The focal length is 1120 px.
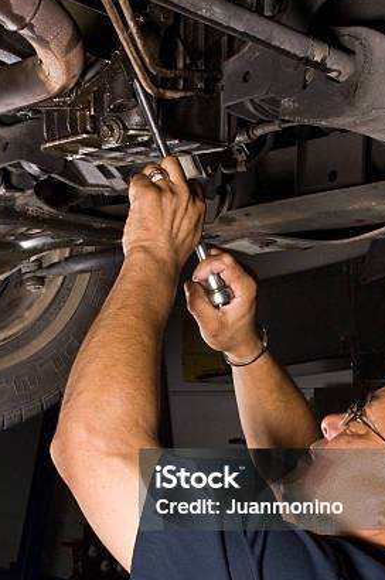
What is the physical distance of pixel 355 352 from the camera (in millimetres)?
3181

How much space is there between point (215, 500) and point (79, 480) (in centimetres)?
20

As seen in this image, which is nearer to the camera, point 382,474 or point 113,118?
point 382,474

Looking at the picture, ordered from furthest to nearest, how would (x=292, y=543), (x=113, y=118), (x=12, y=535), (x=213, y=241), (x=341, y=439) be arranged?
1. (x=12, y=535)
2. (x=213, y=241)
3. (x=113, y=118)
4. (x=341, y=439)
5. (x=292, y=543)

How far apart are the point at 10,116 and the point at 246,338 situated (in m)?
0.77

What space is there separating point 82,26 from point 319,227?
66cm

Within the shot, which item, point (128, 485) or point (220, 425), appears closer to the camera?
point (128, 485)

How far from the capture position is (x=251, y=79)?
1.84 metres

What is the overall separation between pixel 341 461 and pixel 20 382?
1.52 metres

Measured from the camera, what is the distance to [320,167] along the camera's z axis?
2.41 m

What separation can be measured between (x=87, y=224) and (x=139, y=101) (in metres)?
0.69

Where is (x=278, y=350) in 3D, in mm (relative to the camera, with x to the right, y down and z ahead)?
(267, 188, 3476)

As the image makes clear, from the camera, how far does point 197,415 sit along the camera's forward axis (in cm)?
526

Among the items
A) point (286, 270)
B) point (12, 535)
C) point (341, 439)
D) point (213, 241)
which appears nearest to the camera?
point (341, 439)

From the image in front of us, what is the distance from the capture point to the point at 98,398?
1.34 meters

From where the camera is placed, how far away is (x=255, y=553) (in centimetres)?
123

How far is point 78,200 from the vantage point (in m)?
2.55

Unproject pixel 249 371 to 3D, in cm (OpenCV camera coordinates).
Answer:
(10, 14, 187)

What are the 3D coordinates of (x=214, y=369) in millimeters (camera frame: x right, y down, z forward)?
(86, 312, 4349)

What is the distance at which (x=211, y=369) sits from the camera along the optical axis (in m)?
4.36

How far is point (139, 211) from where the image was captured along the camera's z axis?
149 cm

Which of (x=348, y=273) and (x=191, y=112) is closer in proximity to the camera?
(x=191, y=112)

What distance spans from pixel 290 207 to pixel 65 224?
1.67 feet
